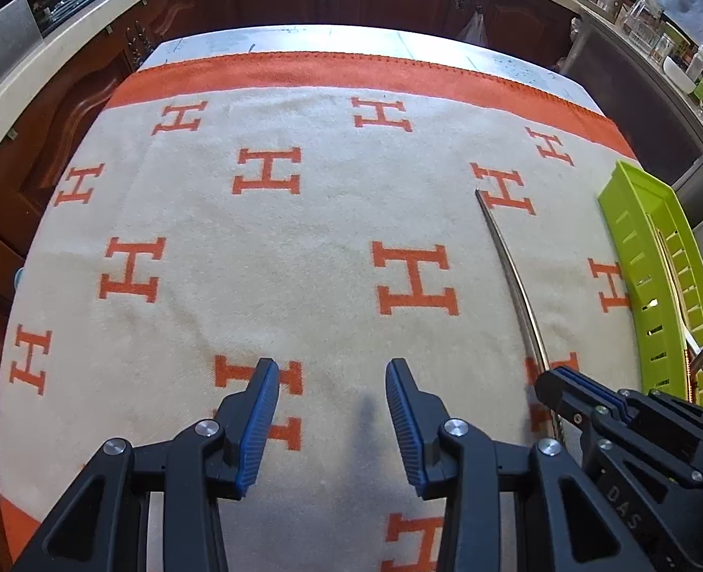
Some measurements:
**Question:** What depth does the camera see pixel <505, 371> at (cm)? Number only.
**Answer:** 16.5

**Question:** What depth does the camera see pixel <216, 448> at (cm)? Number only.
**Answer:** 7.2

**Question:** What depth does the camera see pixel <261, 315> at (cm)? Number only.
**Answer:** 16.7

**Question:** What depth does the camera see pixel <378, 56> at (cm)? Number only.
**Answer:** 28.5

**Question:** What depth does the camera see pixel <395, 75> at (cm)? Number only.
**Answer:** 27.0

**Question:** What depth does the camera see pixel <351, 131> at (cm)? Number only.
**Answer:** 22.8

